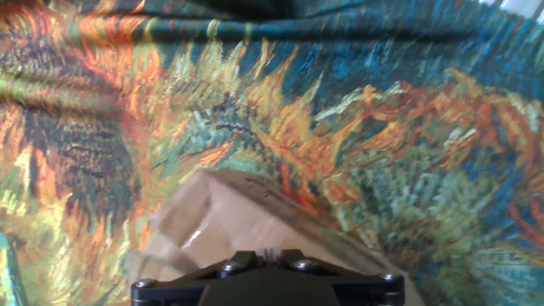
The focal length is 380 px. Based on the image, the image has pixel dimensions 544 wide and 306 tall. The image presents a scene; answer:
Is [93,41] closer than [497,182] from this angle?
No

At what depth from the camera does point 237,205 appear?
0.278 metres

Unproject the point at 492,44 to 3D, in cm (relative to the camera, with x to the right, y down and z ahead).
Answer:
(22.5, -10.8, 39.8)

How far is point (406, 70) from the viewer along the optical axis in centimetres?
41.0

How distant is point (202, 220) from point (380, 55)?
0.262 metres

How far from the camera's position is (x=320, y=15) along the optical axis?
15.51 inches

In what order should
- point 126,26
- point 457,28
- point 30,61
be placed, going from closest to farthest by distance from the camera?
1. point 457,28
2. point 126,26
3. point 30,61

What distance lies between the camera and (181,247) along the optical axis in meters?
0.283

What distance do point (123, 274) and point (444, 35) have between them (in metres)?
0.434

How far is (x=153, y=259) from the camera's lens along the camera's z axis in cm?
26.1

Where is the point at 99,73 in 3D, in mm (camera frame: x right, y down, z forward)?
(-207, -90, 458)

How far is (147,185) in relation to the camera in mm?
443

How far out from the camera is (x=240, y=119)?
433mm

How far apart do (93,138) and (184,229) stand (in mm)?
237

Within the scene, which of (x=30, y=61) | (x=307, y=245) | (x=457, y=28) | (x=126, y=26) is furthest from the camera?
(x=30, y=61)

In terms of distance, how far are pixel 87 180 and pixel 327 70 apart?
11.99 inches

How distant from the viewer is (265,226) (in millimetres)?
277

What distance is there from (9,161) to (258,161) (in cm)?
30.6

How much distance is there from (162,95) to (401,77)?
0.267 meters

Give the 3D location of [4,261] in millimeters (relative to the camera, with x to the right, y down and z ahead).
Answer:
(-324, 134, 462)

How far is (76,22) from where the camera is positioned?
1.475 feet

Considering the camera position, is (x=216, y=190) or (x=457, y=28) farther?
(x=457, y=28)

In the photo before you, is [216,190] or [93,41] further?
[93,41]
